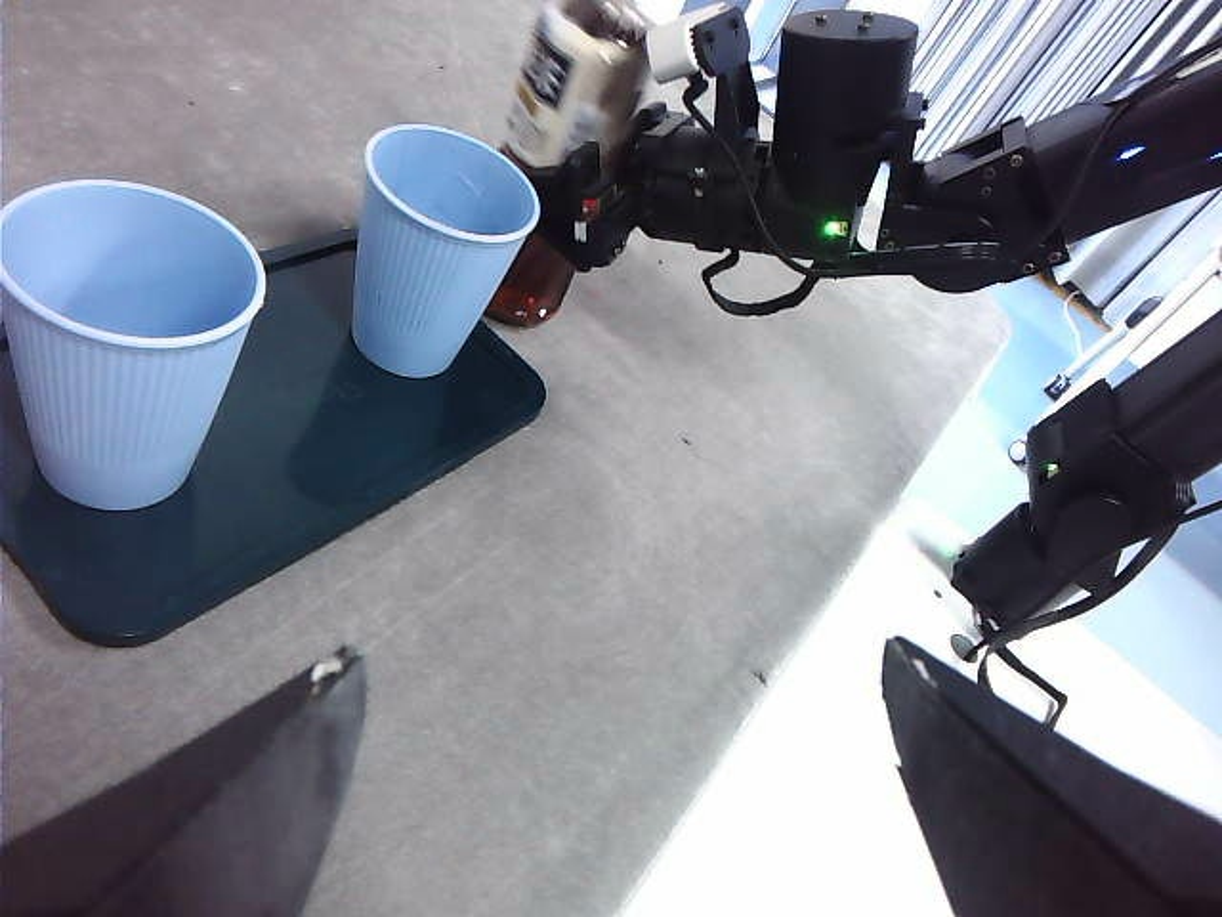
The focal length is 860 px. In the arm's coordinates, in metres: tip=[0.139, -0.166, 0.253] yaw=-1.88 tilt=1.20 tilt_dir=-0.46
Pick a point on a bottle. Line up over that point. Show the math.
Bottle: at (573, 67)
Going straight down, the gripper lands: below the picture
Offset right in the picture ≈ -0.007 m
Offset up in the picture ≈ 0.370 m
Picture right, in the arm's axes = (cos(yaw), sin(yaw)) = (cos(-1.88), sin(-1.88)) = (-0.304, -0.953)
Picture up, in the arm's axes = (-sin(yaw), cos(yaw)) = (0.953, -0.304)
Move = offset right × picture right + offset up × picture up = -0.007 × (-0.304, -0.953) + 0.370 × (0.953, -0.304) = (0.355, -0.106) m
Target = tip + move = (0.139, -0.166) + (0.355, -0.106) = (0.494, -0.272) m
Distance to move = √(0.355² + (-0.106)²) = 0.370 m
Lined up before moving (within 0.02 m)? 0.370 ≥ 0.02, so no
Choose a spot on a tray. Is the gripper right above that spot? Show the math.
Tray: at (327, 461)
Going straight down, the gripper lands: below the picture
Offset right in the picture ≈ -0.068 m
Offset up in the picture ≈ 0.228 m
Picture right, in the arm's axes = (cos(yaw), sin(yaw)) = (cos(-1.88), sin(-1.88)) = (-0.304, -0.953)
Picture up, in the arm's axes = (-sin(yaw), cos(yaw)) = (0.953, -0.304)
Move = offset right × picture right + offset up × picture up = -0.068 × (-0.304, -0.953) + 0.228 × (0.953, -0.304) = (0.238, -0.005) m
Target = tip + move = (0.139, -0.166) + (0.238, -0.005) = (0.377, -0.171) m
Distance to move = √(0.238² + (-0.005)²) = 0.238 m
Lined up (within 0.02 m)? 0.238 ≥ 0.02, so no
